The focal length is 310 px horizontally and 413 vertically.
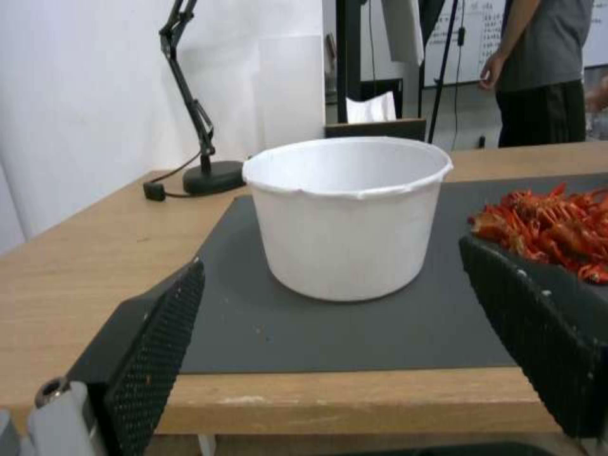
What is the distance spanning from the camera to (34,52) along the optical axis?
788mm

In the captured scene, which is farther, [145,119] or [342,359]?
[145,119]

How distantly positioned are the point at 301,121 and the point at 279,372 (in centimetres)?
66.9

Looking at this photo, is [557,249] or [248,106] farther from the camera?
[248,106]

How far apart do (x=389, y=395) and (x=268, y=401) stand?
87 millimetres

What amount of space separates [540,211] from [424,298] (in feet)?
0.66

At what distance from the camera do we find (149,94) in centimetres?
82.7

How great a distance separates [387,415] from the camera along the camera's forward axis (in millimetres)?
223

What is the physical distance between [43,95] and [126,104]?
0.21m

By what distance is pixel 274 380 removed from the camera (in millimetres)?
242

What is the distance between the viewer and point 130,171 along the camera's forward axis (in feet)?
2.91

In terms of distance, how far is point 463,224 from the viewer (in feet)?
1.38

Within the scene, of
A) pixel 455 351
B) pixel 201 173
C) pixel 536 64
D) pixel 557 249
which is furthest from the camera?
pixel 536 64

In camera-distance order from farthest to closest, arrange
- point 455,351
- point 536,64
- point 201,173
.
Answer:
point 536,64 > point 201,173 > point 455,351

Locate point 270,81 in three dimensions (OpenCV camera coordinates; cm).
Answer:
(-8.7, -29.5, 81.4)

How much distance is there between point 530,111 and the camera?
127.6cm

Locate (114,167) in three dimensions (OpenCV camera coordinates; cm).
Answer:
(-53.6, -13.7, 88.1)

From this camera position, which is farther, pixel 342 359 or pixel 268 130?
pixel 268 130

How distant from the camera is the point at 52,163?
878 mm

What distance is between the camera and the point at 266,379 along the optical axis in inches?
9.56

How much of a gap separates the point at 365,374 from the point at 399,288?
3.78 inches

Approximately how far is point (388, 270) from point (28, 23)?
986 millimetres

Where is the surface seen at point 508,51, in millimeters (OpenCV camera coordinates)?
(835, -552, 1261)
